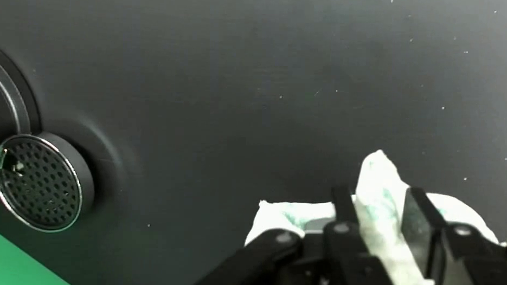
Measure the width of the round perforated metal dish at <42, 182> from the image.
0.089 m
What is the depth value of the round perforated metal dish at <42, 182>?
0.346 m
